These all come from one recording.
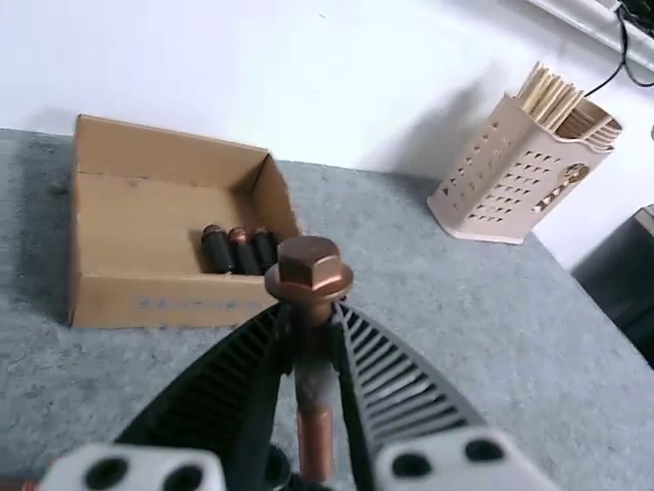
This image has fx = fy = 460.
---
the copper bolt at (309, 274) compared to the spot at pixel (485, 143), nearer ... the copper bolt at (309, 274)
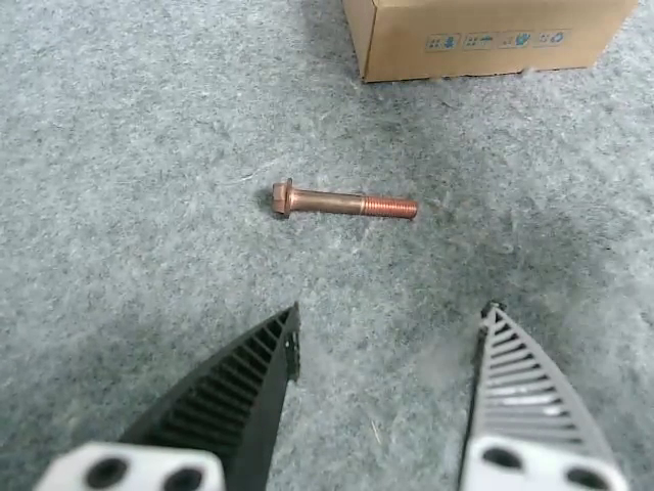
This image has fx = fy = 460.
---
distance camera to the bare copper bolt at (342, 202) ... 236 millimetres
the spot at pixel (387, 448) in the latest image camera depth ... 190 millimetres
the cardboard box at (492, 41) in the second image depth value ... 270 millimetres
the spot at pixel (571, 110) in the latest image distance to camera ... 281 millimetres
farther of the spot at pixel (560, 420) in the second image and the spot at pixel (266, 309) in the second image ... the spot at pixel (266, 309) in the second image
